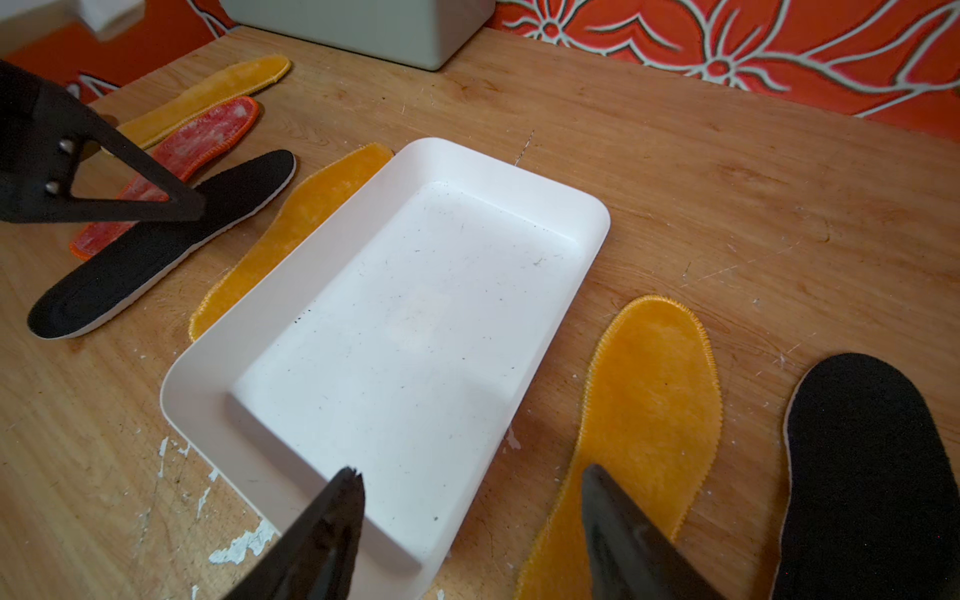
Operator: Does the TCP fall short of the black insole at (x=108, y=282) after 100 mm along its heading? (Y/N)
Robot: Y
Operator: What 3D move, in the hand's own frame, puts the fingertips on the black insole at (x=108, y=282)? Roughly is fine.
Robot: 30 cm left / 3 cm down / 19 cm forward
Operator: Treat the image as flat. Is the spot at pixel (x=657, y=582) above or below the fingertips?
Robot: below
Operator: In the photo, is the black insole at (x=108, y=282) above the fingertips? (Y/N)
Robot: Y
